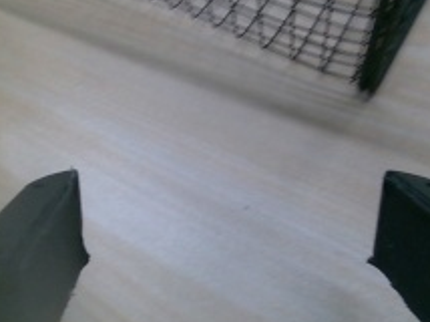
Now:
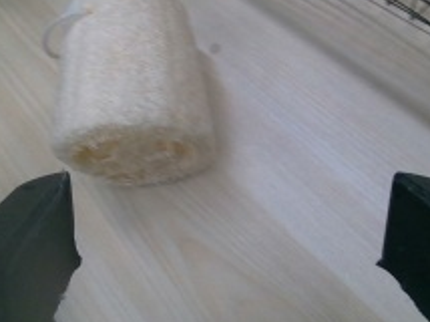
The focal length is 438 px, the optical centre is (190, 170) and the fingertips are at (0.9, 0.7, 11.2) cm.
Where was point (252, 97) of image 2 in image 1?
[1, 81]
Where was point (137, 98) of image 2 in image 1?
out of view
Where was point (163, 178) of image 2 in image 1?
out of view
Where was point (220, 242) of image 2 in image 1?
out of view
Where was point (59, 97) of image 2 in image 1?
out of view
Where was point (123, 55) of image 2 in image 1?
out of view
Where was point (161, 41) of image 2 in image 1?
out of view
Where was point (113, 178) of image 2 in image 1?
out of view
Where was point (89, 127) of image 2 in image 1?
out of view
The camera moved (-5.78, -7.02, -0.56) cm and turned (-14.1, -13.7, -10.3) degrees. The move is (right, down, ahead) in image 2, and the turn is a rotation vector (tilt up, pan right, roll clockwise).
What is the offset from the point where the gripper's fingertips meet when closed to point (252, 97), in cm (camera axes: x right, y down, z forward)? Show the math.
In image 1: (1, 81)
Lens distortion: small
With the camera's turn undone = (1, 81) rotated by (14.1, 13.7, 10.3) degrees = (133, -54)
Parallax in y = -54 − 97 = -151 px
Pixels from centre = -54 − 170 = -224 px
Depth = (focal length × move down − pixels from centre × move ahead) / parallax = (438 × (-7.02) − (-224) × (-0.56)) / (-151) = (-3074.76 − 125.44) / (-151) = -3200.2 / (-151) = 21.2 cm
Right of the camera = (x − centre x) × depth / focal length = (252 − 190) × 21.2 / 438 = 3.0 cm
Down from the camera = (y − centre y) × depth / focal length = (97 − 170) × 21.2 / 438 = -3.5 cm
From the fingertips = (right, down, depth) − fingertips = (3.0, -3.5, 21.2) − (0.9, 0.7, 11.2) = (2.1, -4.2, 10.0) cm
Would the fingertips close on that exact spot? no
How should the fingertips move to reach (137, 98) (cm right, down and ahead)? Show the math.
In image 1: out of view, so can't triangulate
Depth ≈ 15.7 cm
Right of the camera = (x − centre x) × depth / focal length = (137 − 190) × 15.7 / 438 = -1.9 cm
Down from the camera = (y − centre y) × depth / focal length = (98 − 170) × 15.7 / 438 = -2.6 cm
From the fingertips = (right, down, depth) − fingertips = (-1.9, -2.6, 15.7) − (0.9, 0.7, 11.2) = (-2.8, -3.3, 4.5) cm
Would the fingertips close on that exact spot? no
